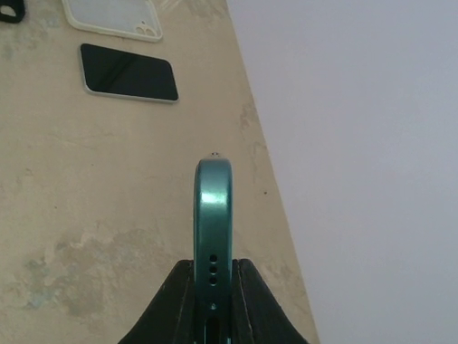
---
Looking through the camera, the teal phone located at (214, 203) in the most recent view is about 0.084 m away.
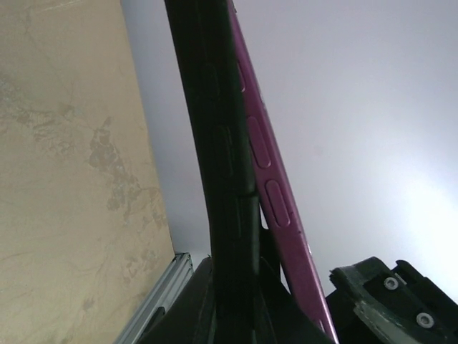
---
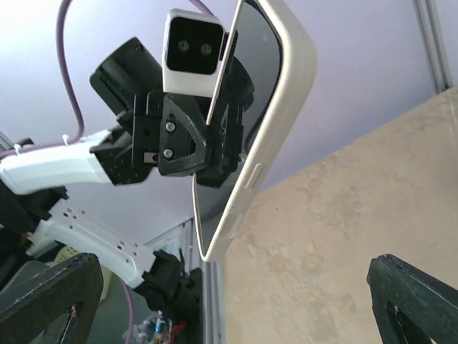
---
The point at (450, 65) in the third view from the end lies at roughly 0.462 m from the camera.
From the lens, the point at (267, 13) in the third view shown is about 0.107 m away.
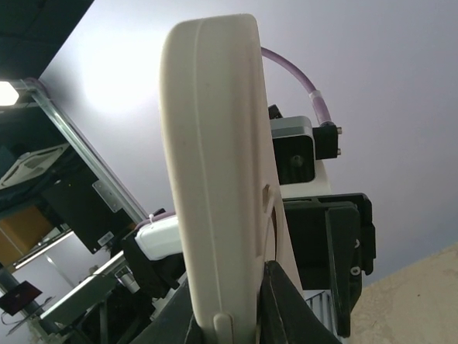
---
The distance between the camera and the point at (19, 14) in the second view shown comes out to 0.354 m.
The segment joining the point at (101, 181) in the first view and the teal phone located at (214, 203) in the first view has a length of 0.355 m.
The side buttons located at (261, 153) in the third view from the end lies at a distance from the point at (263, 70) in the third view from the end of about 0.663 m.
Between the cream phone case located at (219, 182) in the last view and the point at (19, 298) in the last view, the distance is 3.531 m.
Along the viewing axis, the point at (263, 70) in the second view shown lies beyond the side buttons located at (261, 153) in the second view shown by 0.611 m.
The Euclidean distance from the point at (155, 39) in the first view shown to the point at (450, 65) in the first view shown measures 0.410 m.
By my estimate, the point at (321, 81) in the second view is 0.672 m from the camera.
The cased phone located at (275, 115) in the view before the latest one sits 0.102 m from the camera.
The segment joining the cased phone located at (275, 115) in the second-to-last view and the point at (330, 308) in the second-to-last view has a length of 0.454 m.
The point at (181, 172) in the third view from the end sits 0.759 m from the camera.
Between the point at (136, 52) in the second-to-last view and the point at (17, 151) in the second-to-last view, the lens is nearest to the point at (136, 52) in the second-to-last view.
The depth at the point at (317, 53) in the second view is 0.661 m.
